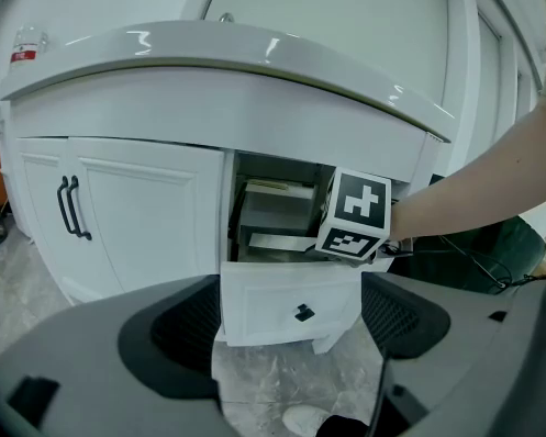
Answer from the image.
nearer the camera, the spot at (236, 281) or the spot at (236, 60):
the spot at (236, 60)
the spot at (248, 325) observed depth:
281 millimeters
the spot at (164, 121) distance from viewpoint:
163 millimeters
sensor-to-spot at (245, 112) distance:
163 millimeters
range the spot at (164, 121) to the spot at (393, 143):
303 millimeters
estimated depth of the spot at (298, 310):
280 millimeters
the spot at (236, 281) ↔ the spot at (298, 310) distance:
130 millimeters
